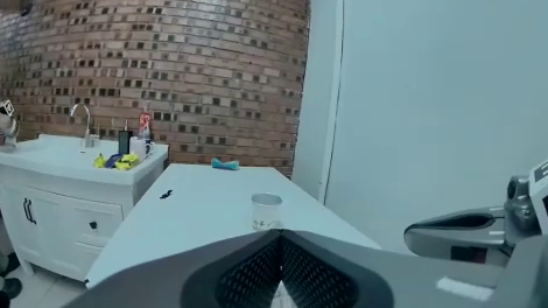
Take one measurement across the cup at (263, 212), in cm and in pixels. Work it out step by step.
Actual size ~ 6.5 cm
Opposite edges: (252, 212), (281, 212)
Size in the image = 281 - 252 = 29 px
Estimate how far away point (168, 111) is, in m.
0.936
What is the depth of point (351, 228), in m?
0.450
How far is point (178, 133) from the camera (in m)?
0.975
